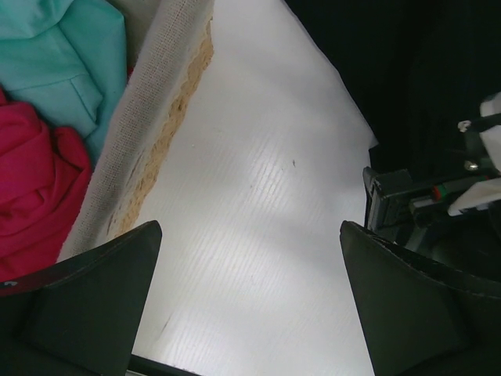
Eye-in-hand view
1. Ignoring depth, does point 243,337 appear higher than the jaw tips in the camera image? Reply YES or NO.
NO
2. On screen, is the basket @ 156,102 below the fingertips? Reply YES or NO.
NO
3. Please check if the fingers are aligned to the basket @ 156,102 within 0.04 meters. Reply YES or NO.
NO
